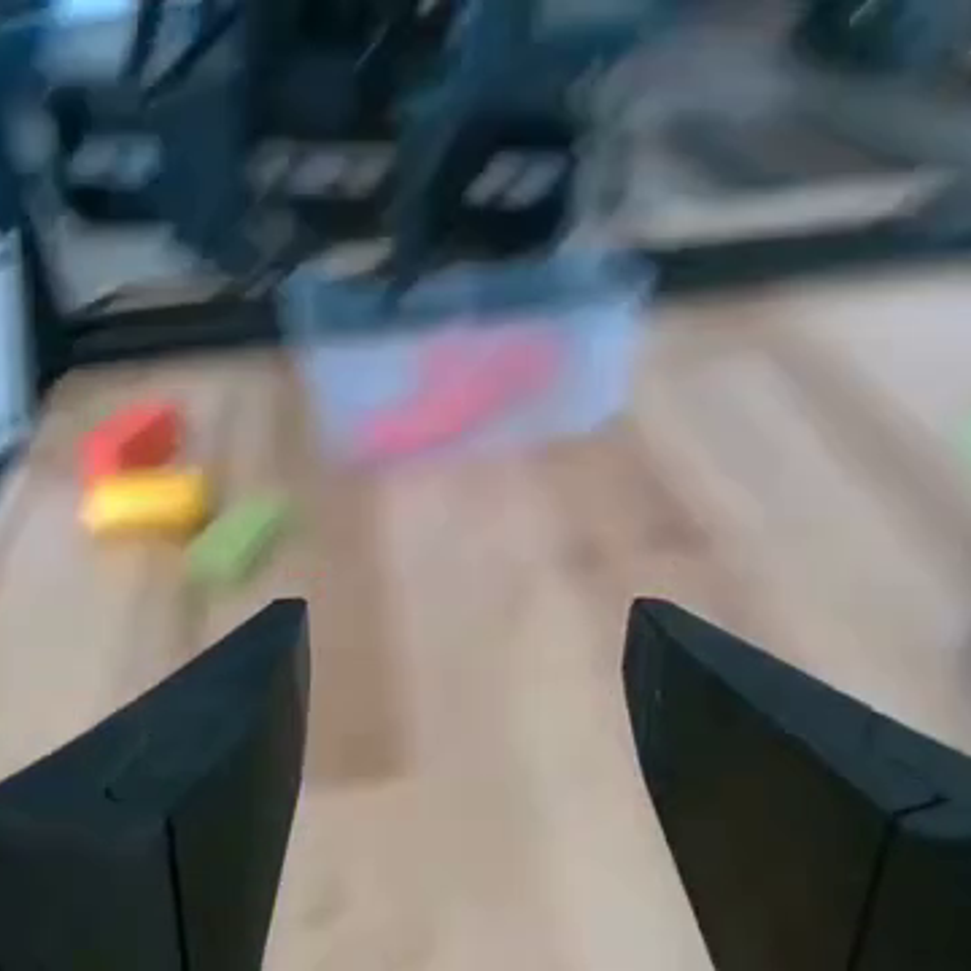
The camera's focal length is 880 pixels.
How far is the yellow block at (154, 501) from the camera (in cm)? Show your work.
Real span ~ 7.0 cm
Edge pixels: (82, 501), (209, 501)
Apparent span = 209 - 82 = 127 px
Depth = focal length * real span / apparent span = 880 * 7.0 / 127 = 48.5 cm
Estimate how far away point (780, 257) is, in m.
0.677
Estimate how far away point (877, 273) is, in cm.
66.8
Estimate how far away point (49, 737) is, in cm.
37.7
